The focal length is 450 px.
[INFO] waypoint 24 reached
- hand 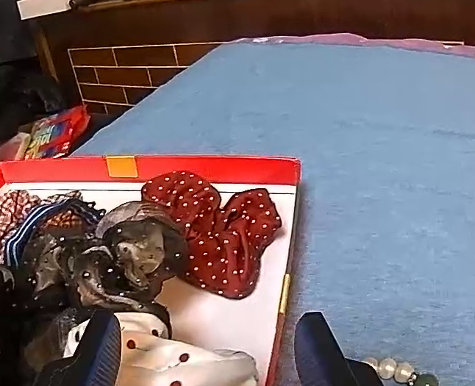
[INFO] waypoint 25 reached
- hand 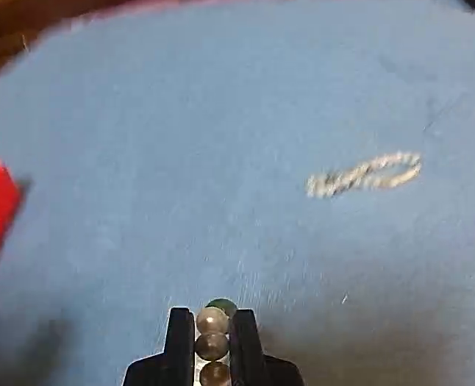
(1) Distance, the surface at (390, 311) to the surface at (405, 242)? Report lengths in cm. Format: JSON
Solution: {"answer_cm": 4.5}
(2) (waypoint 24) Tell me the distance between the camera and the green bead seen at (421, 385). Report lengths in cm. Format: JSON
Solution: {"answer_cm": 18.1}
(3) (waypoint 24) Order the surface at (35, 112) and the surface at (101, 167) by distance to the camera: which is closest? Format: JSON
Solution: {"answer": "surface at (101, 167)"}
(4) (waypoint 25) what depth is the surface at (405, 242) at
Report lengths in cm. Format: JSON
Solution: {"answer_cm": 22.8}
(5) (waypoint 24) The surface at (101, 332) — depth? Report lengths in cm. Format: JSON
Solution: {"answer_cm": 10.4}
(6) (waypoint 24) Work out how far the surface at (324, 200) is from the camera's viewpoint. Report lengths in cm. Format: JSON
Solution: {"answer_cm": 32.4}
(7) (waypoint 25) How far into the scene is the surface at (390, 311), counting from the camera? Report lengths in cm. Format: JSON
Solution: {"answer_cm": 19.9}
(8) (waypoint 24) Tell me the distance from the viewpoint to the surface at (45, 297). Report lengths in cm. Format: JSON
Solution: {"answer_cm": 20.1}
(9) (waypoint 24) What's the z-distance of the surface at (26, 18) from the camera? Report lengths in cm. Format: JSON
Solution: {"answer_cm": 110.4}
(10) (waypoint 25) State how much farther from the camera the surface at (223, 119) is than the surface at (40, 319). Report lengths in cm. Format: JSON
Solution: {"answer_cm": 12.5}
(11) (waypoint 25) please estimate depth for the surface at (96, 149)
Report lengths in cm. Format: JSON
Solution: {"answer_cm": 35.8}
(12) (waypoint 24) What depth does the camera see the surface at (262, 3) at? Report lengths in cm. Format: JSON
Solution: {"answer_cm": 83.4}
